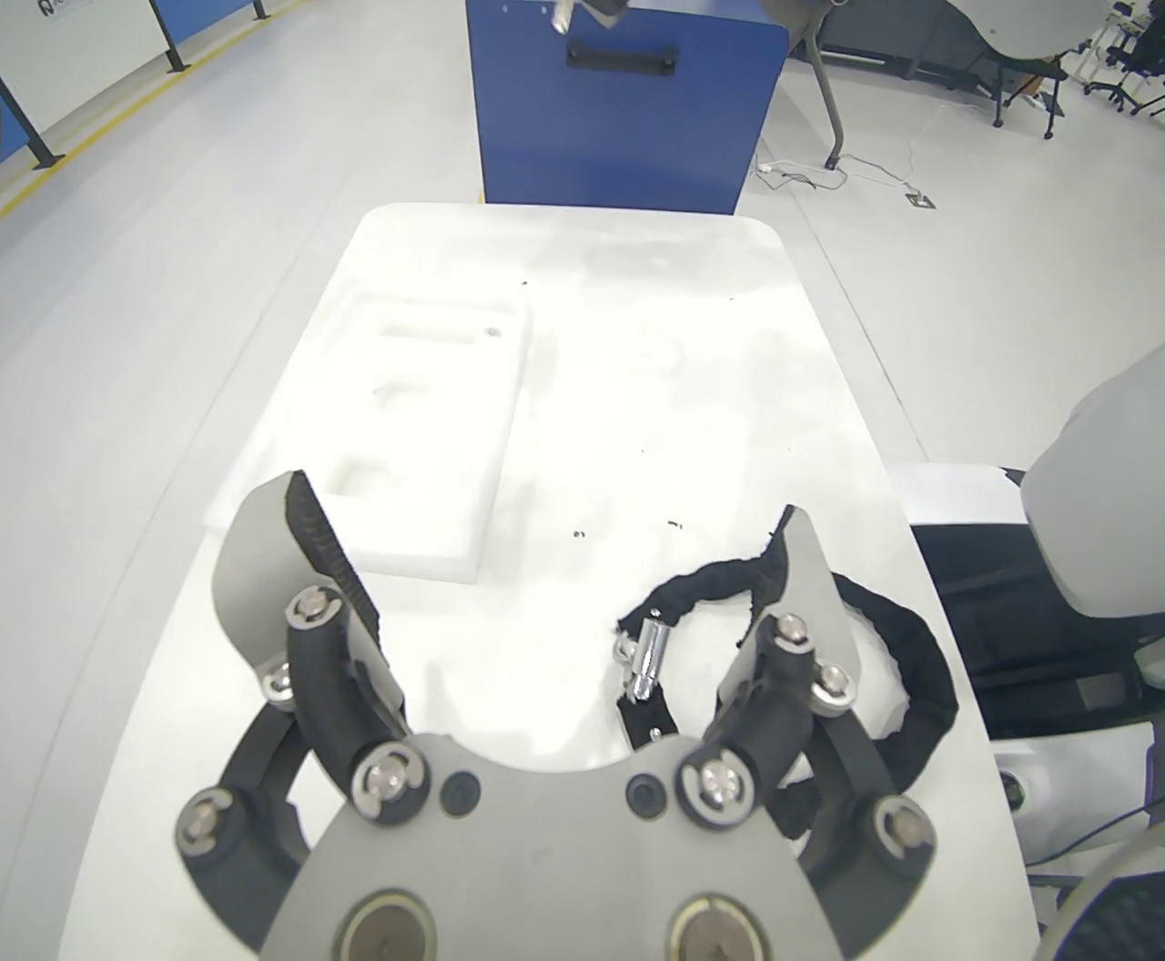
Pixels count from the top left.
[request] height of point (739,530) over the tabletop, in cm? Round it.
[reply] 0 centimetres
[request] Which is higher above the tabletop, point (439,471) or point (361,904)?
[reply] Point (361,904)
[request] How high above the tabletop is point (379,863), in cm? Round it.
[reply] 25 centimetres
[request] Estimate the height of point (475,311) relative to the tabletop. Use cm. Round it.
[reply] 3 centimetres
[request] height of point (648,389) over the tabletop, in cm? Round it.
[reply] 0 centimetres
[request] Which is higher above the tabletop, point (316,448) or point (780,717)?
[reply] Point (780,717)
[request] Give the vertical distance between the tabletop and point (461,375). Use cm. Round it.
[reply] 3 centimetres
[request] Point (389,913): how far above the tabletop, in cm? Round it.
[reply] 25 centimetres
